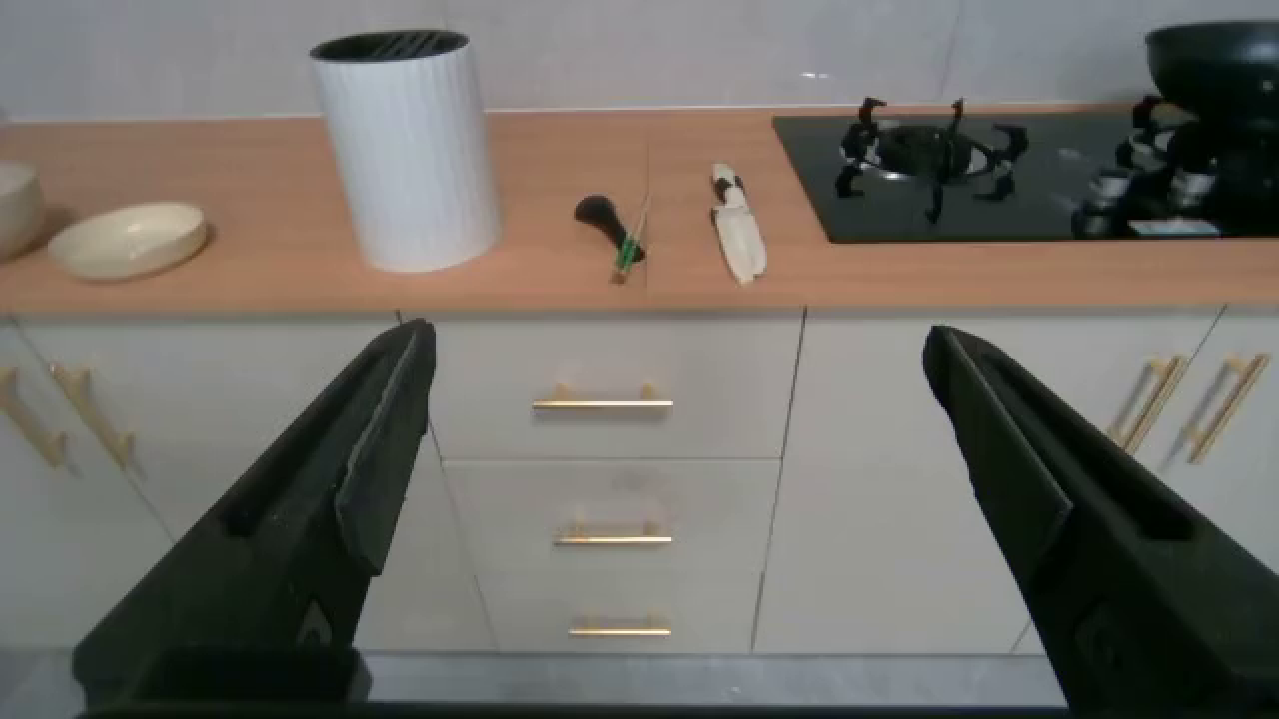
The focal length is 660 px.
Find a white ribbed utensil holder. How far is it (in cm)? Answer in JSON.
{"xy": [396, 82], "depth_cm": 52.1}
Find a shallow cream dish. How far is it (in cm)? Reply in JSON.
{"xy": [104, 252], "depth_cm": 66.6}
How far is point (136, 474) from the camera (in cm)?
78.8
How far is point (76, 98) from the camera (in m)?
1.078
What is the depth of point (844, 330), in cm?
61.5
